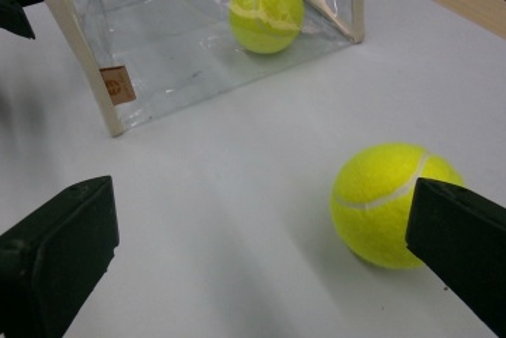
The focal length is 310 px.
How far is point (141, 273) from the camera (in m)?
0.189
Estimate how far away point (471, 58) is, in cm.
27.3
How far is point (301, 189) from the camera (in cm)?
21.3
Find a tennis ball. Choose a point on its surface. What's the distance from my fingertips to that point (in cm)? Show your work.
Where the fingertips would meet: pixel (259, 186), depth ≈ 11.2 cm
Tennis ball: pixel (380, 173), depth ≈ 14.5 cm
Ahead = object depth − fingertip depth = 14.5 − 11.2 = 3.3 cm
Right of the fingertips ≈ 6.0 cm
Down from the fingertips ≈ -0.4 cm
Straight-line distance = √(ahead² + right² + down²) = √(3.3² + 6.0² + (-0.4)²) = 6.9 cm
